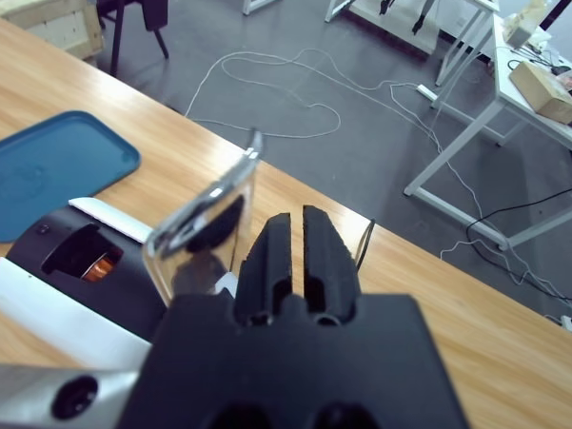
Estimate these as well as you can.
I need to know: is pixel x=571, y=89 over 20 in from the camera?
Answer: yes
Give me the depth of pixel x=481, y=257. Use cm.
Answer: Somewhere near 166.0 cm.
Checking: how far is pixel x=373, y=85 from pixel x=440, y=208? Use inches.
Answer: Somewhere around 51.8 in.
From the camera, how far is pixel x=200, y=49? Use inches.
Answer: 80.9 in from the camera.
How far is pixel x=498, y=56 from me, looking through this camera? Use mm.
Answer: Pixel x=498, y=56 sits about 1457 mm away.
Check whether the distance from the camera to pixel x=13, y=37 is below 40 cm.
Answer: no
